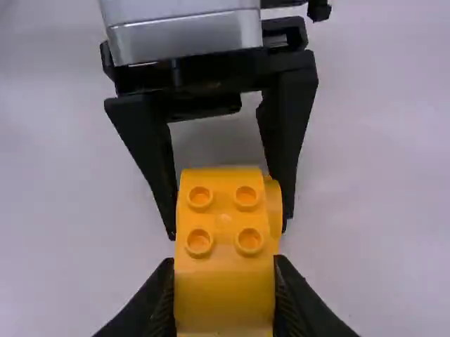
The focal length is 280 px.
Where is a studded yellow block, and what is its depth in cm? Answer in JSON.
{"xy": [228, 207], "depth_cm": 9.8}
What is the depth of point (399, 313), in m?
0.140
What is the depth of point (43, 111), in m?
0.236
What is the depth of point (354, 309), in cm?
14.2
